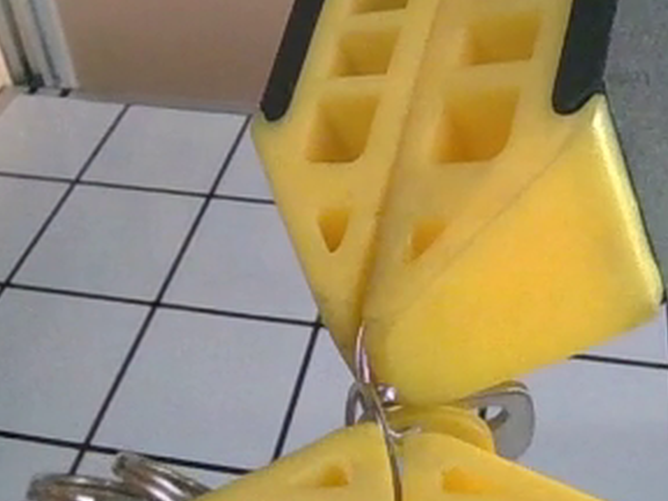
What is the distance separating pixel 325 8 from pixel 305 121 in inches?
0.79

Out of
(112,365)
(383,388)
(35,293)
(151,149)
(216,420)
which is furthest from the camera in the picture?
(151,149)

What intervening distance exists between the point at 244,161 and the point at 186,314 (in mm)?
145

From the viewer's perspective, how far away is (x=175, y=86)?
802mm

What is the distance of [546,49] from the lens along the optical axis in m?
0.106

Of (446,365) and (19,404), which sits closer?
(446,365)

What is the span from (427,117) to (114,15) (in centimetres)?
70.5

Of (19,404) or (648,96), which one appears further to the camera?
(19,404)

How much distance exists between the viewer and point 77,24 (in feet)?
2.552

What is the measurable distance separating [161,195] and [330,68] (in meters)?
0.525

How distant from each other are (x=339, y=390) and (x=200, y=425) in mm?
76

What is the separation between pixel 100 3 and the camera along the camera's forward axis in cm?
75.8

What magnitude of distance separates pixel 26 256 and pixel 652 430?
393 millimetres

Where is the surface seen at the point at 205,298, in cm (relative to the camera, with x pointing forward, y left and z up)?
(56.5, 7.7, -2.7)

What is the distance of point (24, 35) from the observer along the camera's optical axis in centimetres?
76.6

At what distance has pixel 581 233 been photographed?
10.5 cm

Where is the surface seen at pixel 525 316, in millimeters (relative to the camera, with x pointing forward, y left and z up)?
(110, -23, -8)

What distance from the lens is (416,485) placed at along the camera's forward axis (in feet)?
0.265

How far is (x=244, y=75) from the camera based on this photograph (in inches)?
30.66

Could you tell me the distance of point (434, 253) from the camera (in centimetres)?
10.4

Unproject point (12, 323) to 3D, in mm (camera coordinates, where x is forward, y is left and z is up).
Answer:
(562, 190, -42)

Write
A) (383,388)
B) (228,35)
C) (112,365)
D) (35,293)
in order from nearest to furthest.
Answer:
1. (383,388)
2. (112,365)
3. (35,293)
4. (228,35)

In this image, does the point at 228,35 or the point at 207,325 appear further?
the point at 228,35
